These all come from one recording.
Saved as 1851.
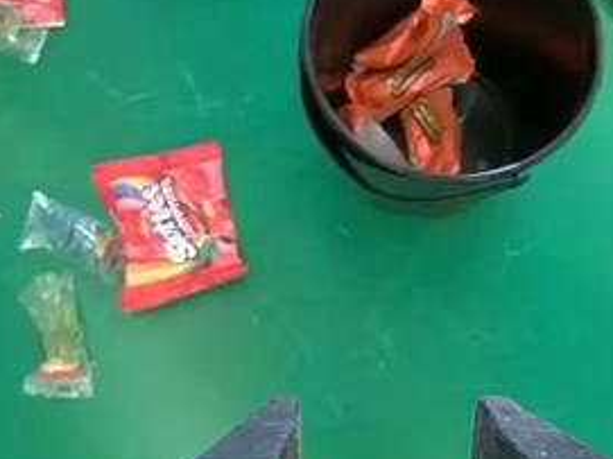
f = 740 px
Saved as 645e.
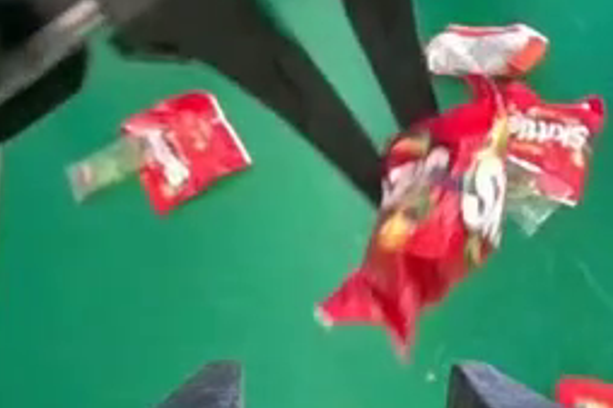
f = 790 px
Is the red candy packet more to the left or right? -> left
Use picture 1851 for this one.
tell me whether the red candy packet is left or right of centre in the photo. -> left
